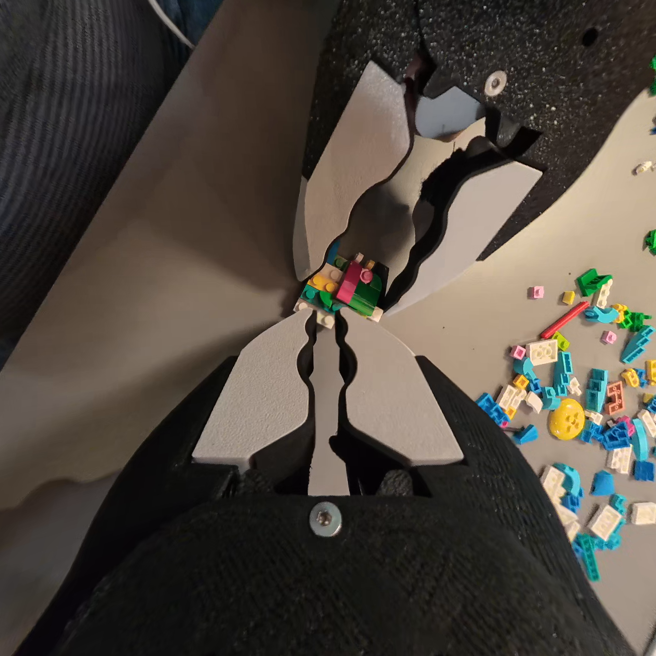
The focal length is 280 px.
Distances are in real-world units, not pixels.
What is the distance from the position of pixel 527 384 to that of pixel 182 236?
0.784 ft

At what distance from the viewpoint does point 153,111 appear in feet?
0.511

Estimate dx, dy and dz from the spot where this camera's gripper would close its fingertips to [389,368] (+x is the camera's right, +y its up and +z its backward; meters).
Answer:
(0.019, -0.023, 0.055)

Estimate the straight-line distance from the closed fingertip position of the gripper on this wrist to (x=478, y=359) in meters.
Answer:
0.119

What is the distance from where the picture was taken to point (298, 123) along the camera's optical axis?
153 mm

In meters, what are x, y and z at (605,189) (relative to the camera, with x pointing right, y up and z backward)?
(0.210, 0.105, -0.209)

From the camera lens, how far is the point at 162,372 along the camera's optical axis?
0.469ft

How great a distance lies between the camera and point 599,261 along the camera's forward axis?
0.212 m

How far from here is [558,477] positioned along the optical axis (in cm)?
20.9

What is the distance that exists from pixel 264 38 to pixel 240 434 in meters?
0.196

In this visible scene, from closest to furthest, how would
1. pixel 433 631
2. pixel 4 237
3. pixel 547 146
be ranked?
pixel 433 631, pixel 547 146, pixel 4 237

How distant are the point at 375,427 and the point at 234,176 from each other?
144 millimetres

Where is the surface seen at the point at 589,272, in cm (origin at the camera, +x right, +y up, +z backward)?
(19.5, 4.1, -20.5)

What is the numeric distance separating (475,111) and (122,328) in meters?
0.185

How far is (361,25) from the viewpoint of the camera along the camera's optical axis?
0.079 metres

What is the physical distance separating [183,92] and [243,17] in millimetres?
51

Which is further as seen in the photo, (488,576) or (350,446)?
(350,446)

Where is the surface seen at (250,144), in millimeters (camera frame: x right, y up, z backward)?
(-41, 98, -147)

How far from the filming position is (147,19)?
0.141 m

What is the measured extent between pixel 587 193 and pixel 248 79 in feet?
0.802

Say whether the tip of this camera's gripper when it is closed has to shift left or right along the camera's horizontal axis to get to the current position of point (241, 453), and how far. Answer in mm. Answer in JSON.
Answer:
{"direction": "left", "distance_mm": 20}

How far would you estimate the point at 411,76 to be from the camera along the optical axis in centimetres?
9.7

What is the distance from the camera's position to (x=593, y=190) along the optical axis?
206 mm

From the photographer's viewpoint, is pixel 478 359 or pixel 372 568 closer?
pixel 372 568

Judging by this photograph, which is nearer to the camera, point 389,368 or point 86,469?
point 389,368

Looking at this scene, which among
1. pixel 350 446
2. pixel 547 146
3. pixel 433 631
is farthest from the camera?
pixel 547 146

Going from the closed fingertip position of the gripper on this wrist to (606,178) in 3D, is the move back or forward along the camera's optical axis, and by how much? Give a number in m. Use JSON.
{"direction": "forward", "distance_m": 0.065}
